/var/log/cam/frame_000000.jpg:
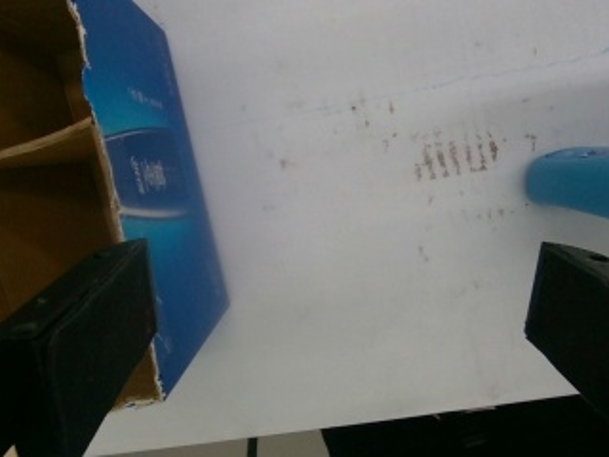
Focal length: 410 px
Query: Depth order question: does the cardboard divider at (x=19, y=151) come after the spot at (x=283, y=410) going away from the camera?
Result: nope
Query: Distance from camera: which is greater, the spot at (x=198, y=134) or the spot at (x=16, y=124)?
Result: the spot at (x=198, y=134)
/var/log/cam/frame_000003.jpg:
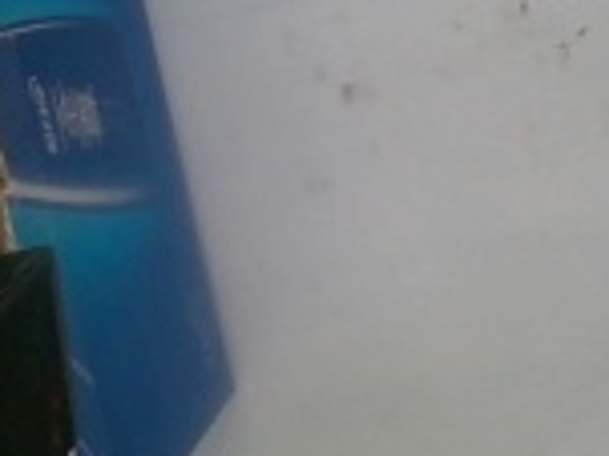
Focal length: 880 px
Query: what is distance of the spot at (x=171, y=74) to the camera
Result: 14.7 inches
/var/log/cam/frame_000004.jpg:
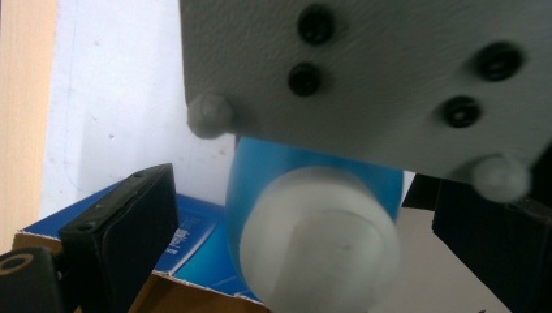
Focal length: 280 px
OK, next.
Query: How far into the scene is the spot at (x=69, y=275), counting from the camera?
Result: 2.8 inches
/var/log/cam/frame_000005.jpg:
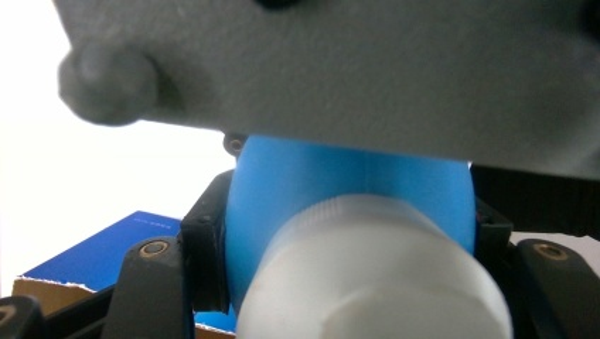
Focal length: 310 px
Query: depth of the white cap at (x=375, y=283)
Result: 2.1 inches
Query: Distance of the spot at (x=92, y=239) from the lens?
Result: 12.3 inches
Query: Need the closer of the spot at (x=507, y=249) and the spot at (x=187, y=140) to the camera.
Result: the spot at (x=507, y=249)
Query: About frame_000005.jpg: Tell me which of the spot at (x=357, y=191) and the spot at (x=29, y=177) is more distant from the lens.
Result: the spot at (x=29, y=177)
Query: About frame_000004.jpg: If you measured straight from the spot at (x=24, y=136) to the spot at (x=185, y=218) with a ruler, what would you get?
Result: 11.3 inches
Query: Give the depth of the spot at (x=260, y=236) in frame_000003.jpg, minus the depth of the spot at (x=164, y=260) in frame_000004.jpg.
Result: 4.6 inches
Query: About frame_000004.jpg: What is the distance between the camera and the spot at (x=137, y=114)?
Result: 15.0 inches
